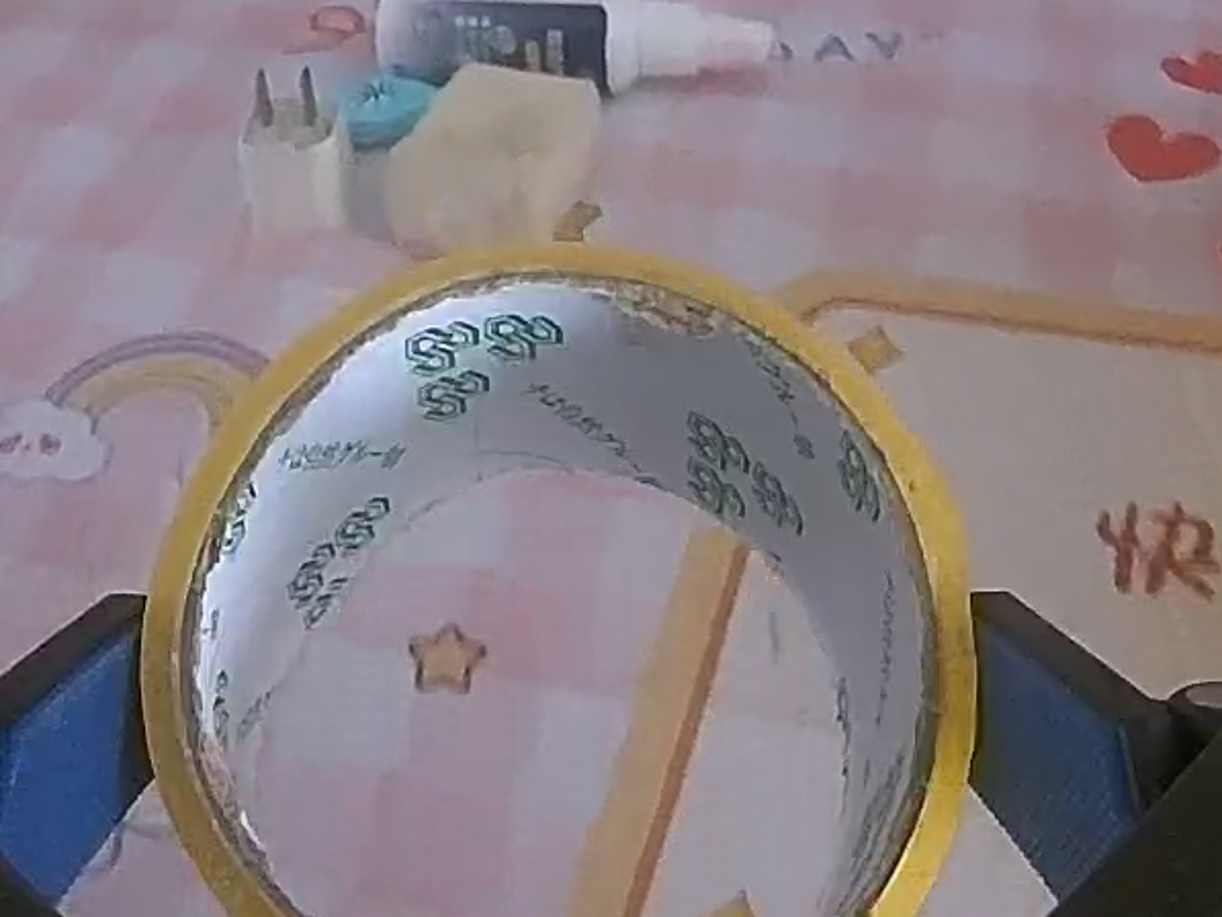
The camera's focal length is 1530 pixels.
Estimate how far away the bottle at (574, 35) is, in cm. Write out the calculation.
Actual size ≈ 11.9 cm
Edges: (375, 21), (773, 49)
Size in pixels = √((773 - 375)² + (49 - 21)²) = 399 px
Distance = focal length · actual size / size in pixels = 1530 · 11.9 / 399 = 45.6 cm
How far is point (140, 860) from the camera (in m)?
0.274
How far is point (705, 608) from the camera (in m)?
0.314
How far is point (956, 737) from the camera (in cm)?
12.5
